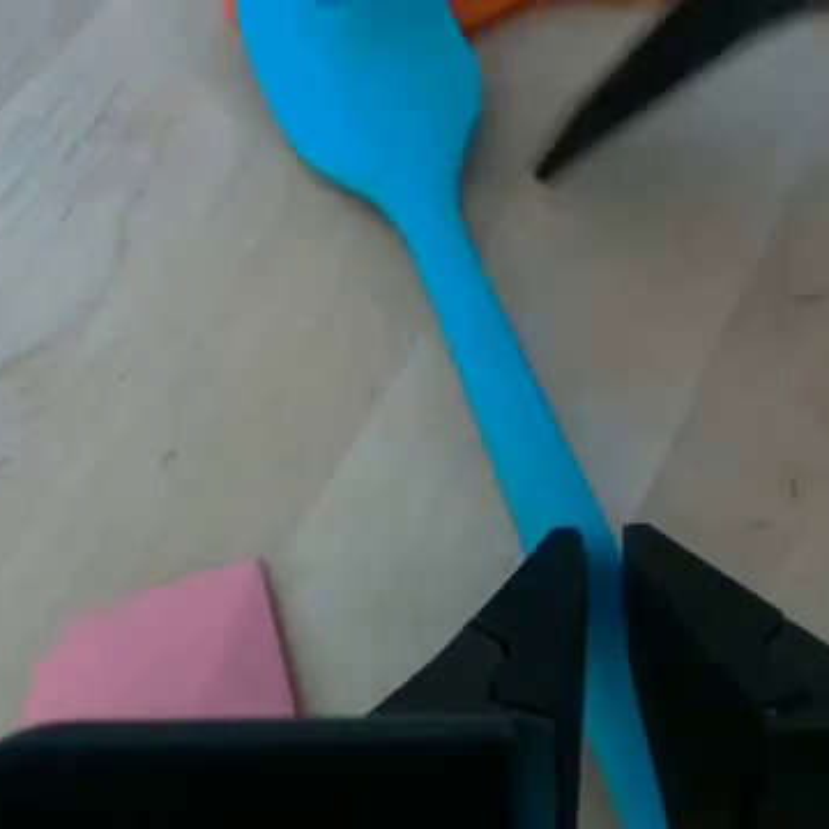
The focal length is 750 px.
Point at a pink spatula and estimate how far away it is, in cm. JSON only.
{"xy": [173, 657], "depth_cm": 10.5}
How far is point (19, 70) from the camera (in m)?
0.134
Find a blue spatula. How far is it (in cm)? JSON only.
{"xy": [450, 277], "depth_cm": 12.1}
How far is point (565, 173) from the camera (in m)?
0.131
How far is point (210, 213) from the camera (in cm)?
12.7
